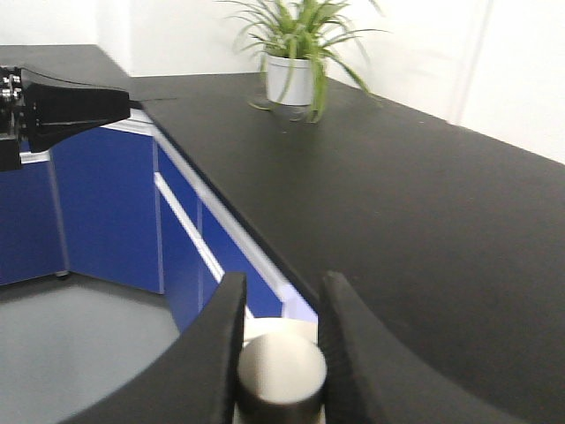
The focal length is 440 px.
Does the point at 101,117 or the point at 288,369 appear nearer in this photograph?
the point at 288,369

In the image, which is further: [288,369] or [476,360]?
[476,360]

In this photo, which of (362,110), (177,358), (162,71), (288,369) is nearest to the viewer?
(177,358)

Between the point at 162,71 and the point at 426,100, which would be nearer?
the point at 426,100

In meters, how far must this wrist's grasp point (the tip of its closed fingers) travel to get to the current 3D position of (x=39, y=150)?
0.26

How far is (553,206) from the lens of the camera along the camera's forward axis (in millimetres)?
758

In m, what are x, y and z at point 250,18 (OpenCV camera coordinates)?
(-0.105, -0.623, 1.519)

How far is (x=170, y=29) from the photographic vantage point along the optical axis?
141.5 cm

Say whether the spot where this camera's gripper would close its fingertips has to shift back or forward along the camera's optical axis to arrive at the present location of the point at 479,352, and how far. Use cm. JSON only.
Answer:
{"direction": "forward", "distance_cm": 32.1}

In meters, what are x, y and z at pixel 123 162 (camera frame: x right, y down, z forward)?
(-0.460, -0.100, 1.279)

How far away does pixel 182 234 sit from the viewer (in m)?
1.13

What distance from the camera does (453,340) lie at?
1.489 feet

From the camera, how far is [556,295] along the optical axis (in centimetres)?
53.3

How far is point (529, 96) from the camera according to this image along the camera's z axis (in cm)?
99.3

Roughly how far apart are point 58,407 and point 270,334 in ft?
4.43

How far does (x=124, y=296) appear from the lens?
1.60 meters

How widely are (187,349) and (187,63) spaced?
1.52 metres

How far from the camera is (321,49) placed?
1222mm

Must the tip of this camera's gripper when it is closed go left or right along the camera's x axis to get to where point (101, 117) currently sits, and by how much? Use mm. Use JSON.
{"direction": "left", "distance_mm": 133}

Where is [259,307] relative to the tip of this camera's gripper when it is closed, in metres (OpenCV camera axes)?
(-0.034, 0.156, 0.611)

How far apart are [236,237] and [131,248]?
80.6cm

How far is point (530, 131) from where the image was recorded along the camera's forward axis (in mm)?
1005

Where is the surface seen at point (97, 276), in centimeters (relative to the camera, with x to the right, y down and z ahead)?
(-64.3, 27.8, 154.1)

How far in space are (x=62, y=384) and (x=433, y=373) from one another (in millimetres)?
1444

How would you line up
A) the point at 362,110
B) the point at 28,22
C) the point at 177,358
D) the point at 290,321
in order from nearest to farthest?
the point at 177,358
the point at 290,321
the point at 362,110
the point at 28,22

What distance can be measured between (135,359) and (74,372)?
0.562 feet

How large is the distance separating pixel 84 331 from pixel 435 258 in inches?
49.47
